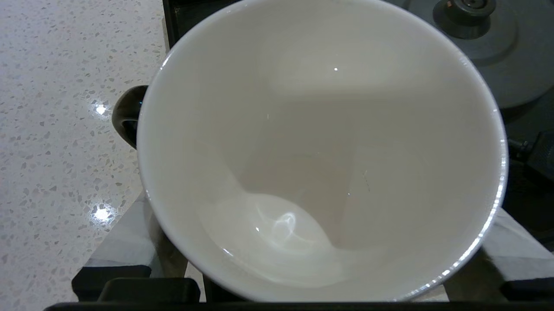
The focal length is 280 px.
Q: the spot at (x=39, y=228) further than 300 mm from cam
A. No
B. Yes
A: A
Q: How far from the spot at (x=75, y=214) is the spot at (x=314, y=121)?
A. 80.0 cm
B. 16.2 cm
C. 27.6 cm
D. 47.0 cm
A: B
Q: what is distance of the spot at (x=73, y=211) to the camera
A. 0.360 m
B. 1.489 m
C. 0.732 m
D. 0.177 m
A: D
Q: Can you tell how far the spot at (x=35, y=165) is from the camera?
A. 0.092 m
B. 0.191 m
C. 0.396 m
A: B
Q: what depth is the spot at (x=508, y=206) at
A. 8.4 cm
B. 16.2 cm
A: B
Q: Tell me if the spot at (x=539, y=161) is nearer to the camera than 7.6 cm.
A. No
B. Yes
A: A
